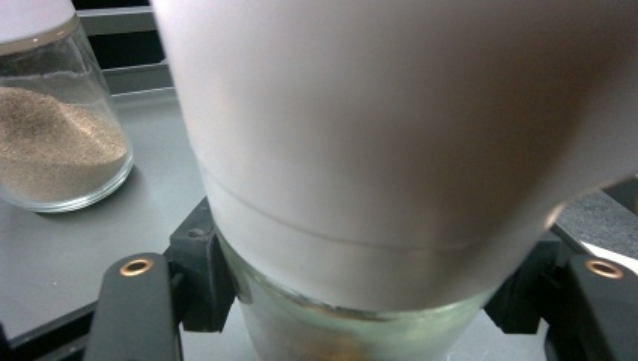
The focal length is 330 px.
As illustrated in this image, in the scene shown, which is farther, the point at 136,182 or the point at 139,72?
the point at 139,72

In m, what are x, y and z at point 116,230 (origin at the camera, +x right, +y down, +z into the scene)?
(-0.110, 0.028, 0.177)

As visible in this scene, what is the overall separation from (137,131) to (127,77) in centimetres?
8.7

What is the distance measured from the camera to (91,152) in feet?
0.575

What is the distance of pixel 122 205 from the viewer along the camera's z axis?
191 millimetres

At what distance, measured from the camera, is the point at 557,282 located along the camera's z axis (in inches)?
2.72

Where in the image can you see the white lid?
(361,136)

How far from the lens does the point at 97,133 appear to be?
0.177 metres

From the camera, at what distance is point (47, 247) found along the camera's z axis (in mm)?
165

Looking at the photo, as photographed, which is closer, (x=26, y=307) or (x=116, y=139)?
(x=26, y=307)

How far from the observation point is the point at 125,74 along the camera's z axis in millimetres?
302

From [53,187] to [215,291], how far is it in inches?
5.87

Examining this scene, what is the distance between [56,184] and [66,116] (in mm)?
36

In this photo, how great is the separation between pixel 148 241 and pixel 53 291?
0.043m

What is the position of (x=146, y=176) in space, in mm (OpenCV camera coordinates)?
(-112, -2, 212)

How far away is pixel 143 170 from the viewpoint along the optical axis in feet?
0.708

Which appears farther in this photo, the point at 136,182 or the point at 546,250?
the point at 136,182

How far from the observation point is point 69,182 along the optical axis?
0.561ft
